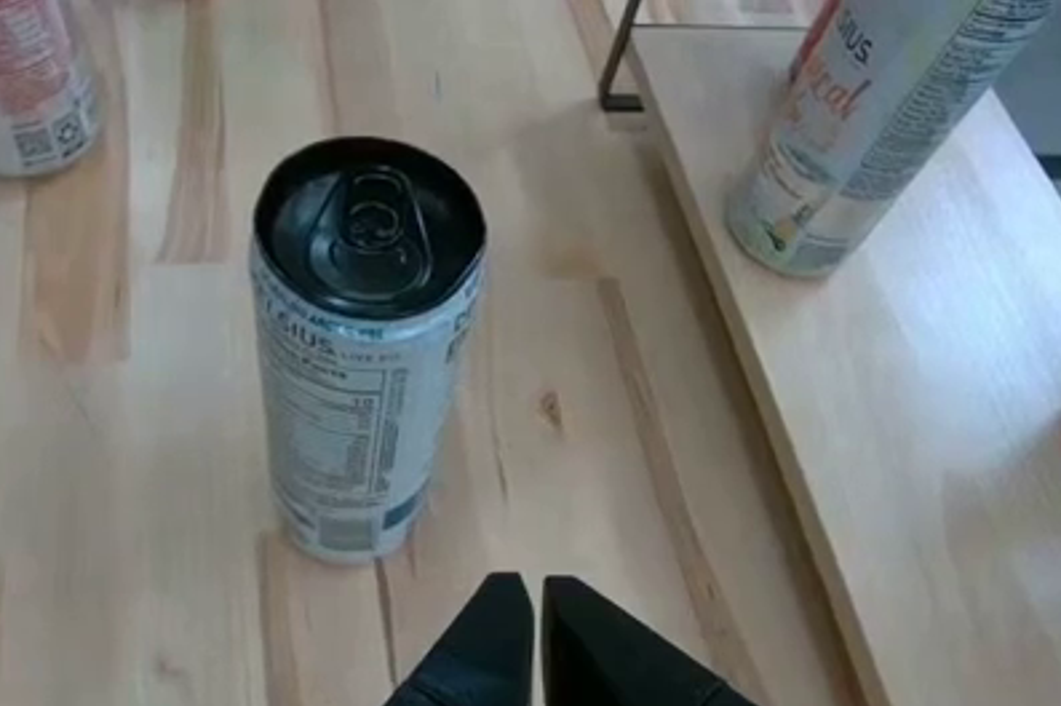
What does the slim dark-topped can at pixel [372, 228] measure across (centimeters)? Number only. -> 5
